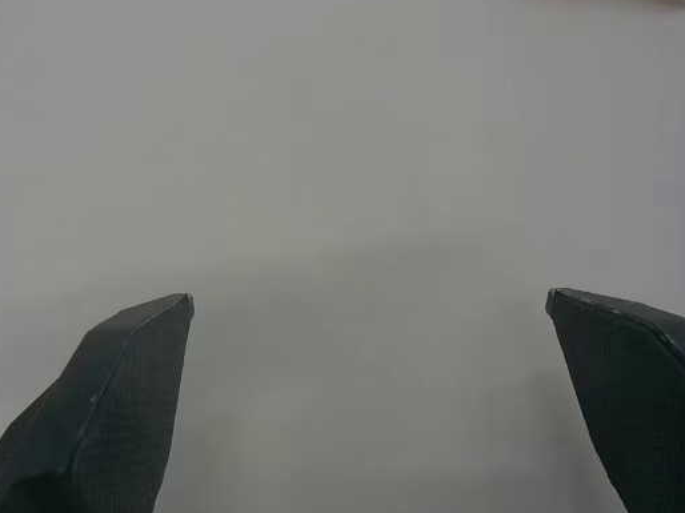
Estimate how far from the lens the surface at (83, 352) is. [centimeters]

6.8 centimeters.

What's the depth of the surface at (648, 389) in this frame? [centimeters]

7.3 centimeters from the camera.

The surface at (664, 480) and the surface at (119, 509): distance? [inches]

About 2.8 inches apart.

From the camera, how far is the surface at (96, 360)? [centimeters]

It's roughly 6.6 centimeters from the lens.

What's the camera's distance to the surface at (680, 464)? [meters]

That's 0.067 meters.

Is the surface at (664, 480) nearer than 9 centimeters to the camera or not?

Yes.

